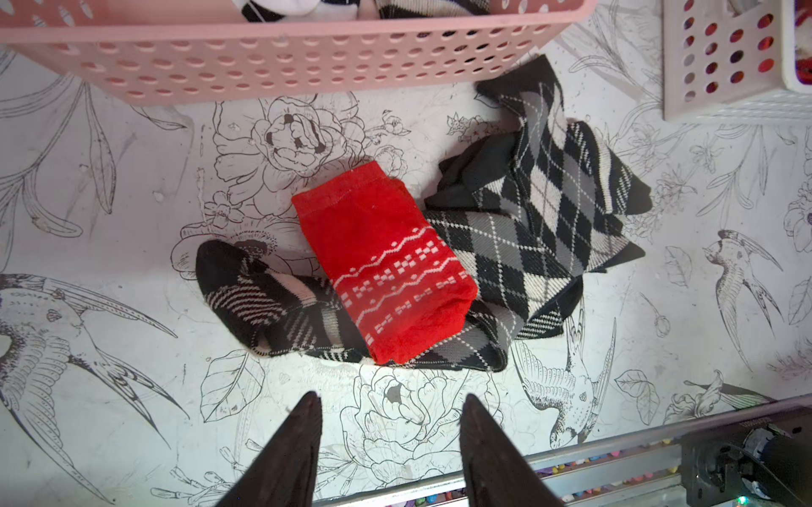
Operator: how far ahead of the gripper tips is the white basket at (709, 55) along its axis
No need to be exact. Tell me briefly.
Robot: Approx. 219 millimetres.
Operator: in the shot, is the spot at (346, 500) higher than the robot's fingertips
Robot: No.
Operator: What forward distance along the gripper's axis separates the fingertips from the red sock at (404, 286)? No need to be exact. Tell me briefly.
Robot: 90 millimetres in the pointing direction.
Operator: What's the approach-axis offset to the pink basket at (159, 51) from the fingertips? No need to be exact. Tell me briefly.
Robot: 87 millimetres or so.
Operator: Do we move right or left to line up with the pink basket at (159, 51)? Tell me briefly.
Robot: Left, that's it.
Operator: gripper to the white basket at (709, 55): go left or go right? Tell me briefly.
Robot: My answer: right.
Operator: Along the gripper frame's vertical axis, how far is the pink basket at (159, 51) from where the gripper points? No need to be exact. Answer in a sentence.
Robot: The TCP, moving up or down in the gripper's frame to center on the pink basket at (159, 51), needs to go 104 millimetres up.
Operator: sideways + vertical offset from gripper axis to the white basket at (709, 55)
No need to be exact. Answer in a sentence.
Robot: You'd move 266 millimetres to the right and 116 millimetres up.
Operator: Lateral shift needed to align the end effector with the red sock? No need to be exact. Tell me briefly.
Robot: Maybe 8 millimetres to the right.
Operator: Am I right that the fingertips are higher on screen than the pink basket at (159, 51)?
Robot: No.
